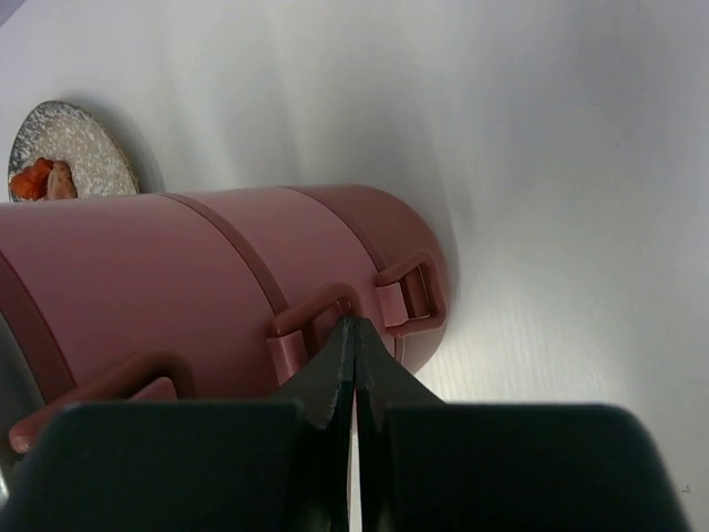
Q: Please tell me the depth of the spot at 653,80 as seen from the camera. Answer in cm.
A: 21.6 centimetres
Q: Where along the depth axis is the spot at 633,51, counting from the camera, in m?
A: 0.218 metres
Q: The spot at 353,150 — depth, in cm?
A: 30.6 centimetres
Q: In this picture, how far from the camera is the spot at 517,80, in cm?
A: 24.6 centimetres
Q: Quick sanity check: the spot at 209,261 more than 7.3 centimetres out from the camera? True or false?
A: True
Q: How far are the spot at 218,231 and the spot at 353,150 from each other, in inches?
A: 7.1 inches
